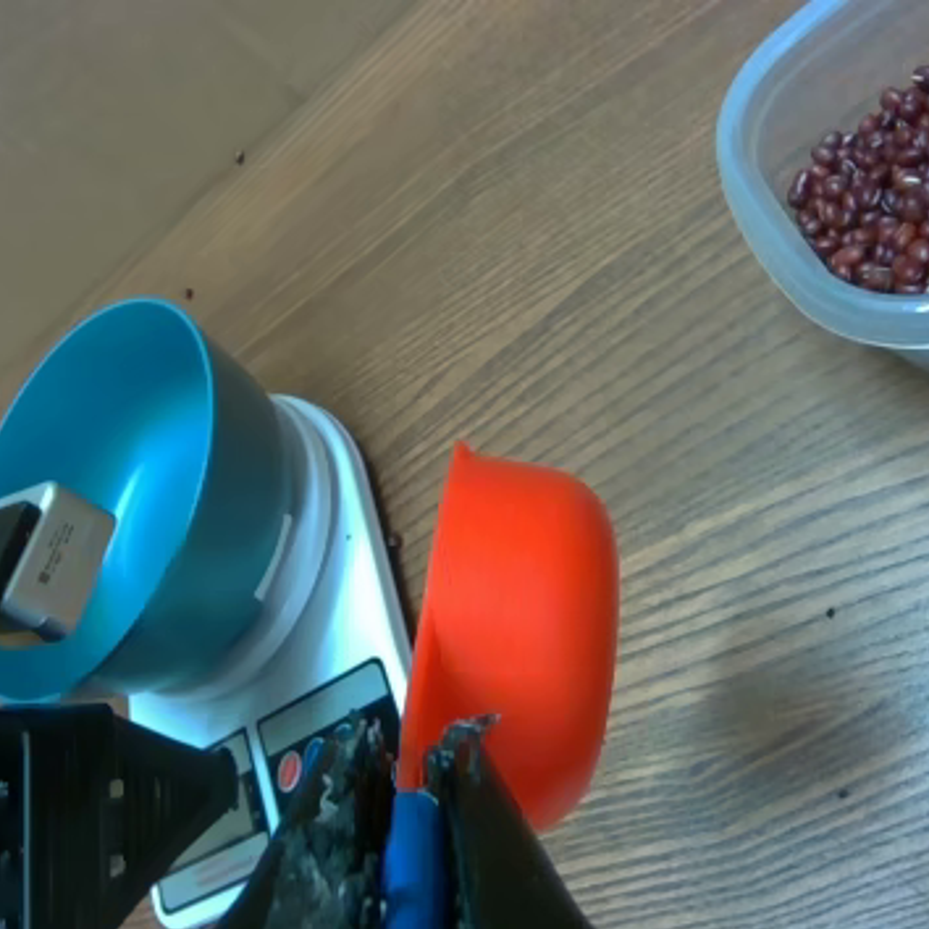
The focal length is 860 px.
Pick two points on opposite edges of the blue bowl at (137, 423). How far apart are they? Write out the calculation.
Physical size ≈ 15.9 cm
Opposite edges: (117, 306), (145, 688)
Apparent size = √((145 − 117)² + (688 − 306)²) = 383 px
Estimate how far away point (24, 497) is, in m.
0.249
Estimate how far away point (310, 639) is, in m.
0.344
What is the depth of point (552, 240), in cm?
37.2
